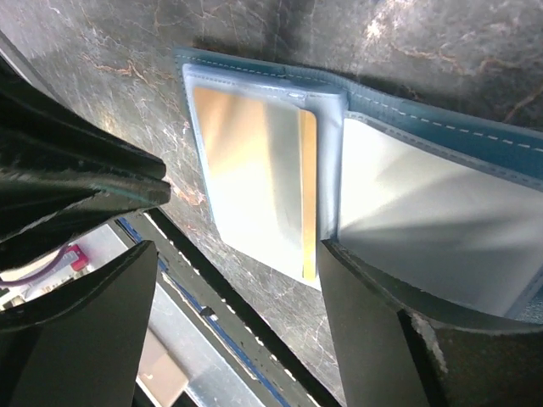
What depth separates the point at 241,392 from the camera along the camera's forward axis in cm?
40.6

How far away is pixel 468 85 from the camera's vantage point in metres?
0.092

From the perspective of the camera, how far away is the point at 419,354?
6.9 cm

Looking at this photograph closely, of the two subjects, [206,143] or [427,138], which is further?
[206,143]

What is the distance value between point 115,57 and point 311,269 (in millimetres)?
158

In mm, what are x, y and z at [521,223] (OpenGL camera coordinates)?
(64, -5, -99)

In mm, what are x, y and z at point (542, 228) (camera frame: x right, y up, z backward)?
(67, -6, -97)

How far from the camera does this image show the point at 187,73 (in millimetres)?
141

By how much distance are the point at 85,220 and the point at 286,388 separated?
22.8cm

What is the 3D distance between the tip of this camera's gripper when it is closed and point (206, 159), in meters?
0.043

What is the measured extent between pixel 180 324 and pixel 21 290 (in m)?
0.385

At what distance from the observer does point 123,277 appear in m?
0.102

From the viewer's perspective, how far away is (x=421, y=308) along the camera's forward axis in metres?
0.082

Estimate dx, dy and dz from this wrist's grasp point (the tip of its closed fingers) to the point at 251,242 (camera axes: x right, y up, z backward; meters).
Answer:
(0.004, -0.002, -0.034)

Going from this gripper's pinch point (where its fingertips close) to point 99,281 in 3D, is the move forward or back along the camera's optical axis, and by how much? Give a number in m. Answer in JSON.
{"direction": "back", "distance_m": 0.055}

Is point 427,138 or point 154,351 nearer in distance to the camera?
point 427,138

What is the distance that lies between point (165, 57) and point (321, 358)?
0.193 meters

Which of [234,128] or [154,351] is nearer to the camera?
[234,128]

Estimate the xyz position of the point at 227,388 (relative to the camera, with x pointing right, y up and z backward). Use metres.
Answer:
(-0.055, -0.231, -0.450)

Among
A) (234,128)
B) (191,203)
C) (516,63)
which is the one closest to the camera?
(516,63)

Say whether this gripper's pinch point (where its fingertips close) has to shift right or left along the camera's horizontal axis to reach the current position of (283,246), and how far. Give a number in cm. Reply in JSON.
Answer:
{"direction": "right", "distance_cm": 1.9}

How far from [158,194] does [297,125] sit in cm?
8.1

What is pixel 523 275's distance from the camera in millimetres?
105

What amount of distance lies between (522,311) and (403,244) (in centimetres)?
3.6

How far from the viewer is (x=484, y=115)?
94mm

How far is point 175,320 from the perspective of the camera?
44.4cm

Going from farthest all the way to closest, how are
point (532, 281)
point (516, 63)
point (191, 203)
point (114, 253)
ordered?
point (114, 253) > point (191, 203) > point (532, 281) > point (516, 63)
